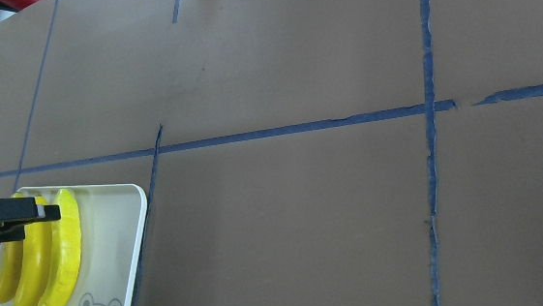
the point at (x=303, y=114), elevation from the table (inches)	0
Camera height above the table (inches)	16
